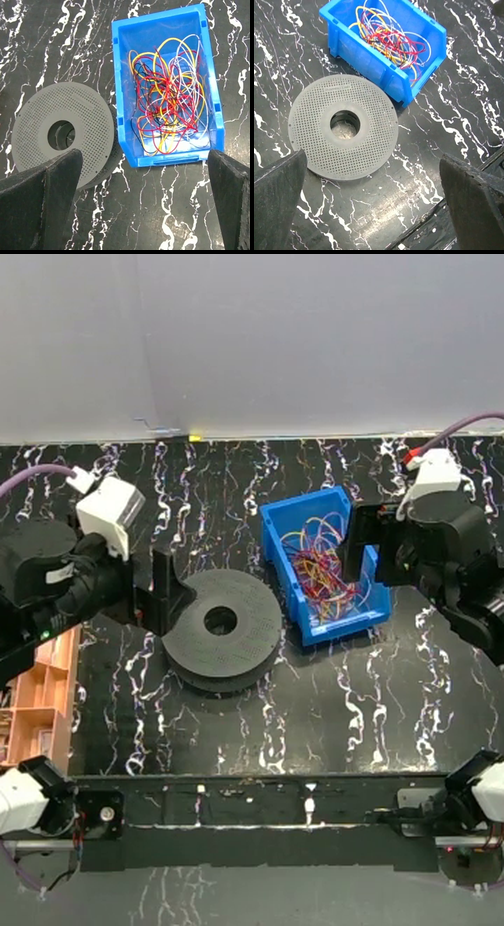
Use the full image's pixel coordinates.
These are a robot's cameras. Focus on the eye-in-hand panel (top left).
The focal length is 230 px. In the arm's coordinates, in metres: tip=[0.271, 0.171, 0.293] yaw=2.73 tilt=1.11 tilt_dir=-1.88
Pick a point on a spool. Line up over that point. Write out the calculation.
Spool: pixel (61, 132)
Where the gripper would land: (179, 170)
Offset right in the picture: about -0.225 m
Offset up in the picture: about 0.074 m
Picture right, in the arm's axes = (cos(yaw), sin(yaw)) = (cos(2.73), sin(2.73)) = (-0.916, 0.400)
Picture up, in the arm's axes = (-sin(yaw), cos(yaw)) = (-0.400, -0.916)
Move = offset right * picture right + offset up * picture up = -0.225 * (-0.916, 0.400) + 0.074 * (-0.400, -0.916) = (0.176, -0.158) m
New position = tip + move = (0.271, 0.171) + (0.176, -0.158) = (0.447, 0.013) m
Length of the move = sqrt(0.176^2 + (-0.158)^2) = 0.237 m
Lined up to begin with (within 0.02 m)? 0.237 >= 0.02, so no
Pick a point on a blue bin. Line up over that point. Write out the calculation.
Blue bin: pixel (123, 93)
Where the gripper would land: (179, 170)
Offset right in the picture: about -0.073 m
Offset up in the picture: about 0.112 m
Picture right, in the arm's axes = (cos(yaw), sin(yaw)) = (cos(2.73), sin(2.73)) = (-0.916, 0.400)
Picture up, in the arm's axes = (-sin(yaw), cos(yaw)) = (-0.400, -0.916)
Move = offset right * picture right + offset up * picture up = -0.073 * (-0.916, 0.400) + 0.112 * (-0.400, -0.916) = (0.022, -0.132) m
New position = tip + move = (0.271, 0.171) + (0.022, -0.132) = (0.293, 0.039) m
Length of the move = sqrt(0.022^2 + (-0.132)^2) = 0.134 m
Lined up to begin with (within 0.02 m)? 0.134 >= 0.02, so no
